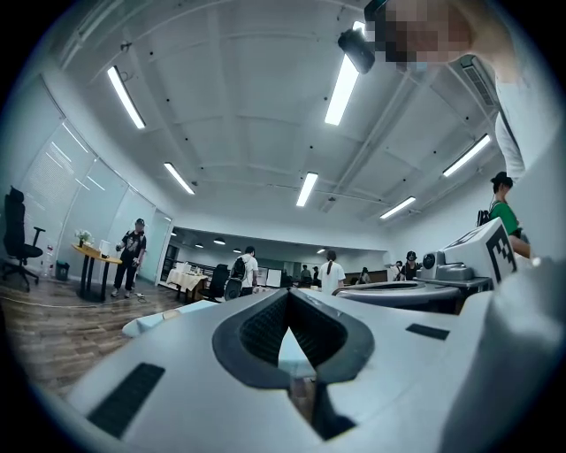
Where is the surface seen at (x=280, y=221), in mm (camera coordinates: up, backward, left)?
(90, -4493, 148)

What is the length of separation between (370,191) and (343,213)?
1.49 m

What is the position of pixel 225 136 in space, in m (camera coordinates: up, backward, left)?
(2.011, -2.601, 1.357)

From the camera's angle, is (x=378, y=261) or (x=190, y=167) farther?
(x=378, y=261)

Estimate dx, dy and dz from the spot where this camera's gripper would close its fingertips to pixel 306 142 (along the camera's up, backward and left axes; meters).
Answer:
(1.813, -2.468, -0.445)

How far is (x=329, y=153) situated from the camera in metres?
2.75

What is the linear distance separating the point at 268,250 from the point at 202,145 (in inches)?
180.69

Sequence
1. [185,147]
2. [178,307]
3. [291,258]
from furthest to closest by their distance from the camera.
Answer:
[291,258]
[185,147]
[178,307]

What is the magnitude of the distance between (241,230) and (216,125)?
10.003ft

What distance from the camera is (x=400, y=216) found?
13.266 ft

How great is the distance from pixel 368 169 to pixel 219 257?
253.61 inches

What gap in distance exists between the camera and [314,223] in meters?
4.59

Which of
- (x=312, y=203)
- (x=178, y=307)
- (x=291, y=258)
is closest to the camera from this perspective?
(x=178, y=307)

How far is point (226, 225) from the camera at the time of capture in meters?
4.27

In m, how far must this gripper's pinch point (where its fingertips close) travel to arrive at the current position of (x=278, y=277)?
3.06

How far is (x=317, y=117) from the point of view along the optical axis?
2.03 meters

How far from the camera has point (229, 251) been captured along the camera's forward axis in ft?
19.11

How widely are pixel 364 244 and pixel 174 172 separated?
612.6 centimetres

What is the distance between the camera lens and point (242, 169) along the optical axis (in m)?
3.58

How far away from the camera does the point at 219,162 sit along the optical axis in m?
3.37

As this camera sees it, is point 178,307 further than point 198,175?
No

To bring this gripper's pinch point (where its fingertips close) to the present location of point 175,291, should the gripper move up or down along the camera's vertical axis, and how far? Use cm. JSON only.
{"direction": "down", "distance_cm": 203.9}

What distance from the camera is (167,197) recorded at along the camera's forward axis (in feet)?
11.70

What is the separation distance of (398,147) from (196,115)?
13.873ft

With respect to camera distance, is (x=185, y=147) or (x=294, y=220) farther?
(x=294, y=220)

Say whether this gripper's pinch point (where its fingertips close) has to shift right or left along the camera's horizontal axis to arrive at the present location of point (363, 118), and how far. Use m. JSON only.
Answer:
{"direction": "right", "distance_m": 1.379}

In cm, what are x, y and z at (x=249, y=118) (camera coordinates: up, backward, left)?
(210.0, -219.1, 69.8)
